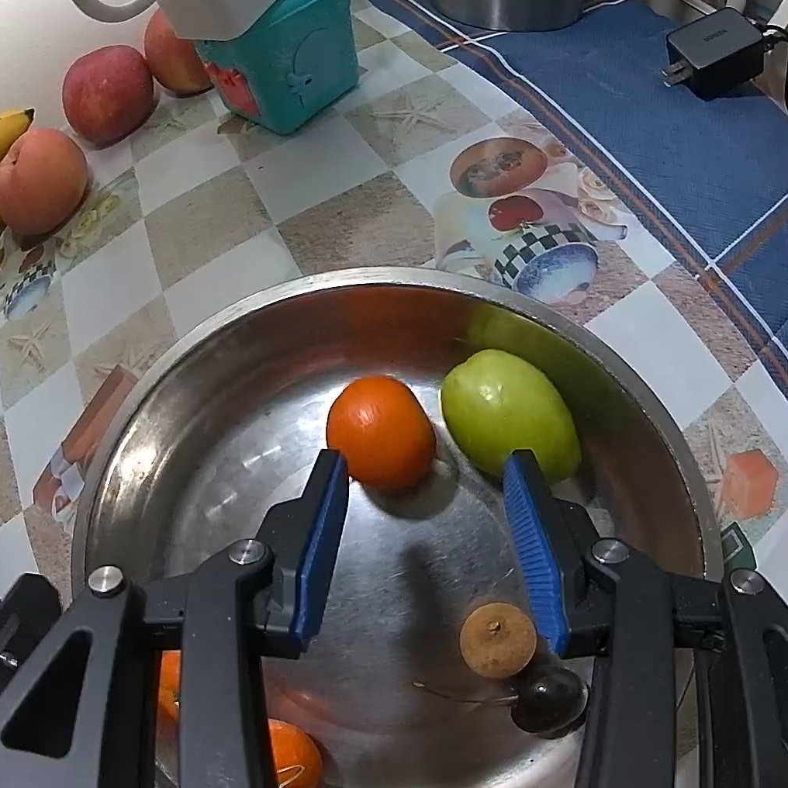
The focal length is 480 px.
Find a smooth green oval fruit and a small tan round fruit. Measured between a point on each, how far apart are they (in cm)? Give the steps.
Smooth green oval fruit: at (499, 404), depth ≈ 15.0 cm
Small tan round fruit: at (499, 635), depth ≈ 13.0 cm
Gap in the image plane ≈ 7.4 cm
Depth gap = 15.0 − 13.0 = 2.0 cm
Distance = √(gap in the image plane² + depth gap²) = √(7.4² + 2.0²) = 7.7 cm
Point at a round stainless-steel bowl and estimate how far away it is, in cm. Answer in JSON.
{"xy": [219, 436], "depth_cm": 18.1}
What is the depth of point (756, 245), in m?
0.205
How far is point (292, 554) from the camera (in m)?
0.079
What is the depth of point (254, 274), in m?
0.215
